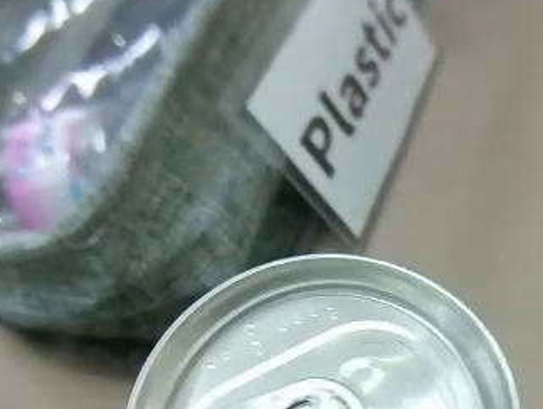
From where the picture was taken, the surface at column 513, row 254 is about 8.4 in away.
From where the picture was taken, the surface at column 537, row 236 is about 8.5 in away.
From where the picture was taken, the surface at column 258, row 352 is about 3.4 in away.
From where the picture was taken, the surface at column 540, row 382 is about 7.2 in away.
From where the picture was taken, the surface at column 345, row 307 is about 3.4 in away.
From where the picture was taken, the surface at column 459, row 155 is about 9.9 in away.
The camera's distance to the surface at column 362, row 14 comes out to 9.4 in.
